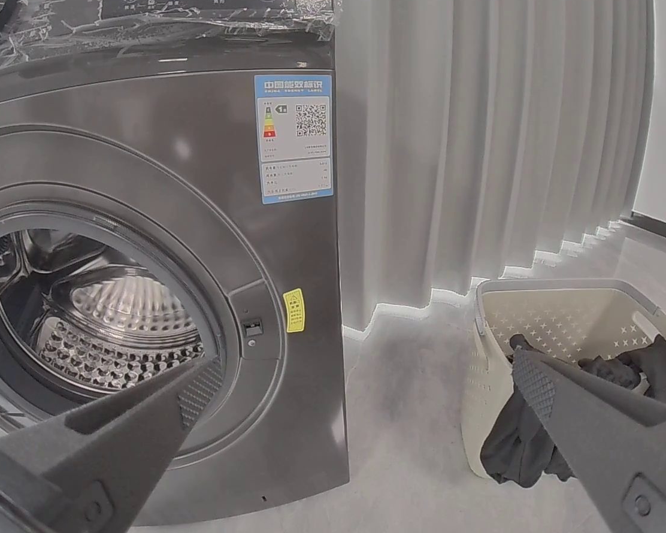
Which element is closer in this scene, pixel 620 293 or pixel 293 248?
pixel 293 248

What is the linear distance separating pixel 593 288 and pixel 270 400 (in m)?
0.656

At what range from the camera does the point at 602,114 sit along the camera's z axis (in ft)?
3.253

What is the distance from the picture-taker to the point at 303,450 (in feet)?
1.512

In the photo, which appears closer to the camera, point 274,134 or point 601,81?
point 274,134

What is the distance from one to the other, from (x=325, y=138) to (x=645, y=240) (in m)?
2.180

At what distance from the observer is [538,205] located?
1068mm

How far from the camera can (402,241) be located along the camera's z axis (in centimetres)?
94.0

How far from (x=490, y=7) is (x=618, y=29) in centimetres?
100.6

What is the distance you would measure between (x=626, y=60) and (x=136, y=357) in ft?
7.164

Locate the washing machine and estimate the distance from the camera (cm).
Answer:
[144, 223], 25.0 cm

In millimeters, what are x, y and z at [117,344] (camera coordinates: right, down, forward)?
(-363, 145, 477)

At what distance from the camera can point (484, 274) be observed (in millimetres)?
1146

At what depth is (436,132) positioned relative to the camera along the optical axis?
753mm

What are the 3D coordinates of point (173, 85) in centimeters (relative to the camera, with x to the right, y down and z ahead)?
(-12.6, -13.1, 19.8)

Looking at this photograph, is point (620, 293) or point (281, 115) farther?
point (620, 293)

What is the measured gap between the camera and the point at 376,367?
2.852ft

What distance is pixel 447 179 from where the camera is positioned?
0.894 m
